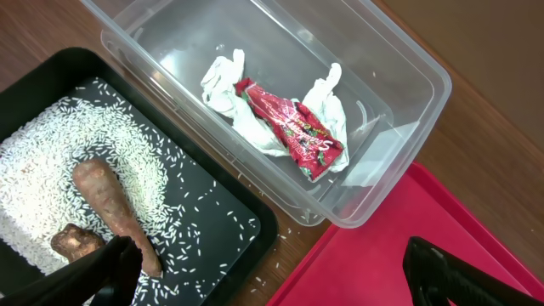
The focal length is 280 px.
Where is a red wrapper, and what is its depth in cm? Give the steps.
Location: (293, 127)
Endpoints: (257, 84), (330, 167)
Size in pixels = sqrt((330 - 257)^2 + (167 - 84)^2) = 111 px
True size ≈ 12.5 cm
Distance from the camera = focal length * true size / size in pixels = 280 * 12.5 / 111 = 31.5 cm
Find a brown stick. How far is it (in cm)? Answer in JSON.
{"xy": [115, 208], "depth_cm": 25.0}
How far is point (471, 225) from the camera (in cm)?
34.2
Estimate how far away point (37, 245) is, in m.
0.255
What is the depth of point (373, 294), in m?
0.307
